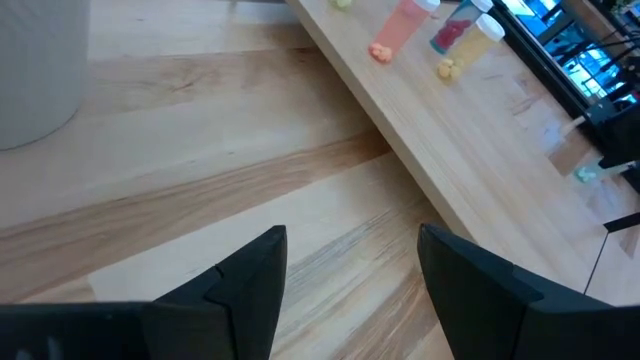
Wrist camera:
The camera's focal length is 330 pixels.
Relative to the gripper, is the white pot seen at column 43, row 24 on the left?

Yes.

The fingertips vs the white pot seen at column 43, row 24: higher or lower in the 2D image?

Lower.

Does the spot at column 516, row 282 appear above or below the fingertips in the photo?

Below.

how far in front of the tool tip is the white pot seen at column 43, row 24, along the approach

0.047 metres.

